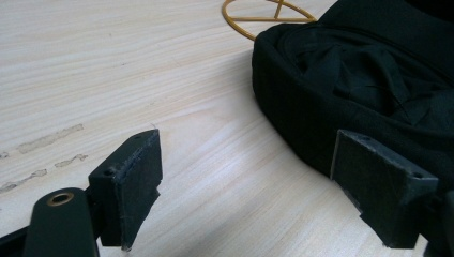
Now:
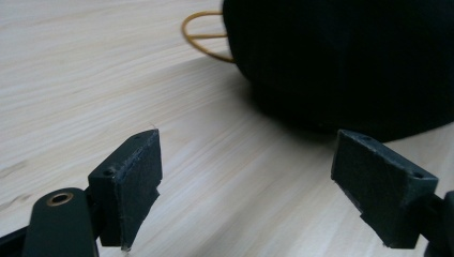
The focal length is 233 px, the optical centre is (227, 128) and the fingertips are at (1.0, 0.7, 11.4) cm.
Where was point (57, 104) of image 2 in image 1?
[107, 74]
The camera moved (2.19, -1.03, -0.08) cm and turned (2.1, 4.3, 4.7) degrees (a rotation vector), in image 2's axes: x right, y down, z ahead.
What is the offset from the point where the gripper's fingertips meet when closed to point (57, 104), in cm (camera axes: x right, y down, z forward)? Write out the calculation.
Same point in image 1: (107, 74)
Lens distortion: small
Corrected for the turn = (107, 74) rotated by (-2.1, -4.3, -4.7) degrees = (81, 92)
Disparity in x = 81 − 57 = 24 px
Pixels from centre = 81 − 227 = -146 px
Depth = (focal length × move right − pixels from centre × move ahead) ÷ disparity = (233 × 2.19 − (-146) × (-0.08)) ÷ 24 = (510.27 − 11.68) ÷ 24 = 498.59 ÷ 24 = 20.8 cm
Right of the camera = (x − centre x) × depth ÷ focal length = (57 − 227) × 20.8 ÷ 233 = -15.2 cm
Down from the camera = (y − centre y) × depth ÷ focal length = (104 − 128) × 20.8 ÷ 233 = -2.1 cm
Offset = (right, down, depth) − fingertips = (-15.2, -2.1, 20.8) − (1.0, 0.7, 11.4) = (-16.2, -2.8, 9.4) cm
Between the fingers? no
